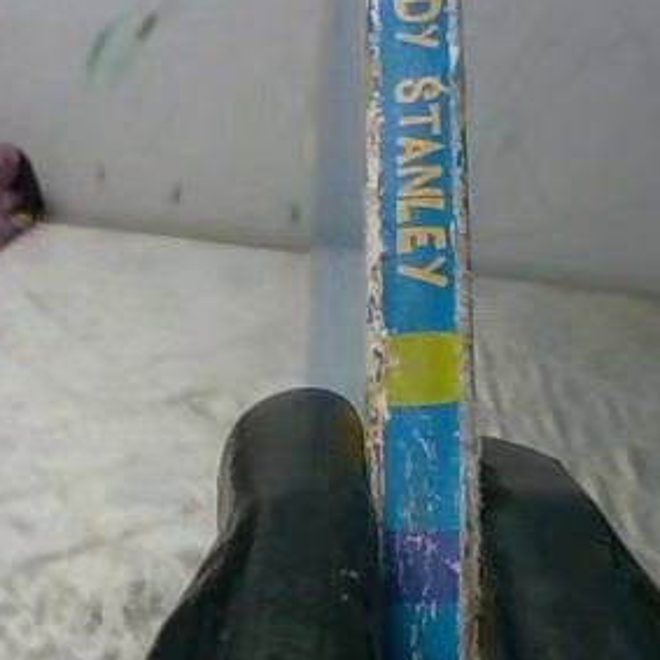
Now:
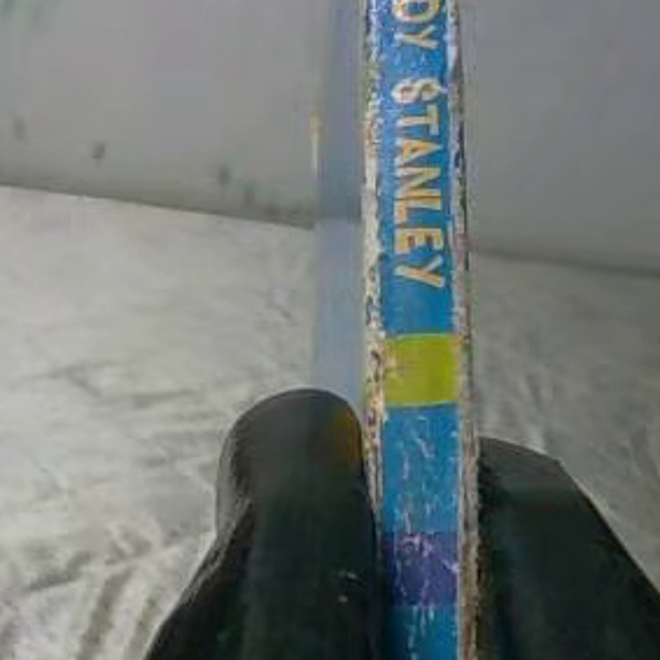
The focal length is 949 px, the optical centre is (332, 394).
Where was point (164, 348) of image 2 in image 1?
[267, 376]
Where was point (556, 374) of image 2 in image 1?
[630, 395]
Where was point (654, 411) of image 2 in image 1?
out of view
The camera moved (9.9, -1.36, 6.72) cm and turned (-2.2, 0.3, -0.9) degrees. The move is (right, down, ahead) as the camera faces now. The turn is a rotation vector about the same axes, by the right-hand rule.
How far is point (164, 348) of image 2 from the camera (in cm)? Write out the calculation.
Match in image 1: (267, 376)
Lens distortion: small
Without the rotation = (267, 376) rotated by (2.2, -0.3, 0.9) degrees = (262, 338)
Shift in x = 262 - 164 = 98 px
Pixels from centre = 262 - 332 = -70 px
Depth = (focal length * move right - pixels from centre * move ahead) / shift = (949 * 9.9 - (-70) * 6.72) / 98 = (9395.1 - (-470.4)) / 98 = 9865.5 / 98 = 100.7 cm
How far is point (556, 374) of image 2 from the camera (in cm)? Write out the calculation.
Match in image 1: (630, 395)
Lens distortion: small
Without the rotation = (630, 395) rotated by (2.2, -0.3, 0.9) degrees = (625, 363)
Shift in x = 625 - 556 = 69 px
Pixels from centre = 625 - 332 = 293 px
Depth = (focal length * move right - pixels from centre * move ahead) / shift = (949 * 9.9 - 293 * 6.72) / 69 = (9395.1 - 1968.96) / 69 = 7426.14 / 69 = 107.6 cm
